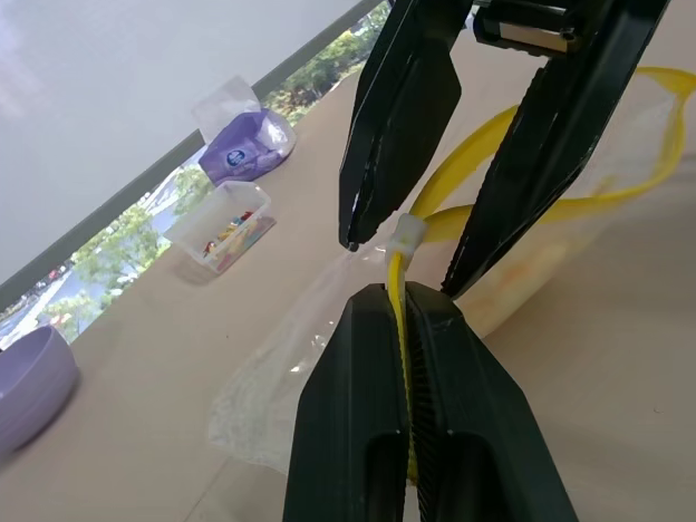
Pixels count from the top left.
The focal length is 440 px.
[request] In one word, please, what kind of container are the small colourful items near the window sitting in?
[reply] Box
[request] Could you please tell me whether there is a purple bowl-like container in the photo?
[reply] Yes, there is.
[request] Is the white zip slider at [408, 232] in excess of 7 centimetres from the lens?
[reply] Yes
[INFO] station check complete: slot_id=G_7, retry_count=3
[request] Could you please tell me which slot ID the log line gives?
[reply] G_7
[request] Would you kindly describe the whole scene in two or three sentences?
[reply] Black gripper jaws are working on a clear plastic bag with yellow edging and a small white piece attached to it, all above a pale surface. Further back are a purple package, a clear box of small colourful items and a purple bowl-like container. Trees can be seen outside through a strip of window, and the view is tilted.
